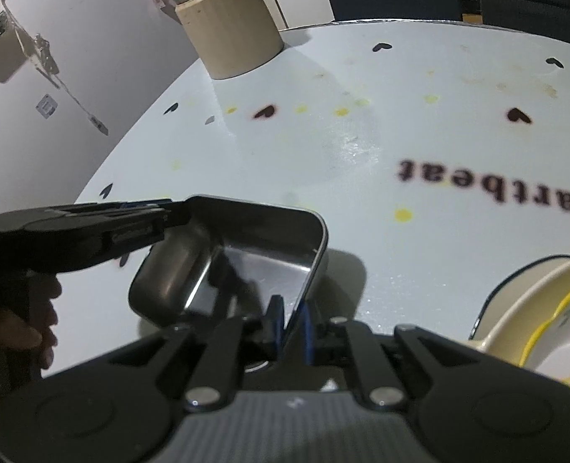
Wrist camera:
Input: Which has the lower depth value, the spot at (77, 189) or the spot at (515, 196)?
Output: spot at (515, 196)
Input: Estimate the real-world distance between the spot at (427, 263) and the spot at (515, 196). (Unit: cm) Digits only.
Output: 9.7
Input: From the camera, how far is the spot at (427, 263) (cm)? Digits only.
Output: 19.6
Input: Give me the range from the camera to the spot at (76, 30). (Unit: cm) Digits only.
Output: 62.0
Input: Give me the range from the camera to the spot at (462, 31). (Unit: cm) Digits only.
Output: 34.5
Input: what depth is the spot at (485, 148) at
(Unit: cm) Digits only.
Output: 22.7
